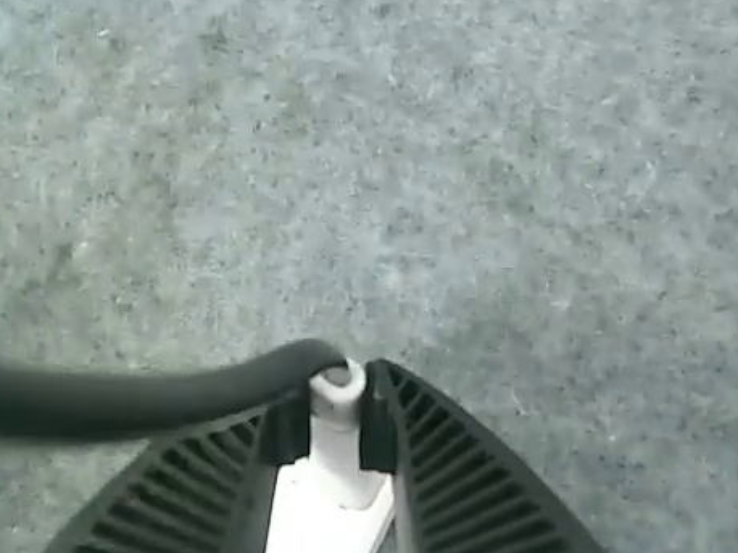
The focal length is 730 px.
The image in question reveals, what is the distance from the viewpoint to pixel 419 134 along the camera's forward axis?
19.1 cm

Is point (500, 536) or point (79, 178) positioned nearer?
point (500, 536)

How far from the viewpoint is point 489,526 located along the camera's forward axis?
9.2 centimetres

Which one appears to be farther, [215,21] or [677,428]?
[215,21]

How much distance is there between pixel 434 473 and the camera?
0.102 m

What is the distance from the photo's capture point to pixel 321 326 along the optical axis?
0.185 m

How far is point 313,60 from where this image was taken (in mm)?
202

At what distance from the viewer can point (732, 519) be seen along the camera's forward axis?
0.161 m

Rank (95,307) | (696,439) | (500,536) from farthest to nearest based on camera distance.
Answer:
(95,307) → (696,439) → (500,536)

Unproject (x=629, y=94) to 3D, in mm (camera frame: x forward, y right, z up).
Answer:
(185, 66, 46)

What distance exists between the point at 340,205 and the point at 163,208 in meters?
0.049

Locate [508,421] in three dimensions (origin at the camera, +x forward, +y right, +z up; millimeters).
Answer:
(172, 33, -34)

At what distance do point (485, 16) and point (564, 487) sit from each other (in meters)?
0.122

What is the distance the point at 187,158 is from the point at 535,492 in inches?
5.55

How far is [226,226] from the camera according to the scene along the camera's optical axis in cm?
19.5

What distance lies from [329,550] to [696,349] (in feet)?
0.310

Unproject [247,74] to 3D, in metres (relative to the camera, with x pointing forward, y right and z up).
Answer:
(0.204, -0.034, 0.057)

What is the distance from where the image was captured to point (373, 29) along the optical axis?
20.0cm

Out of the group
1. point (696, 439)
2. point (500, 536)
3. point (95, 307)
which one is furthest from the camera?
point (95, 307)

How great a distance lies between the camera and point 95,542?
3.33 inches

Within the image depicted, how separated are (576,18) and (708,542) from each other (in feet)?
0.426

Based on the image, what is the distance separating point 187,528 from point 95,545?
10 millimetres
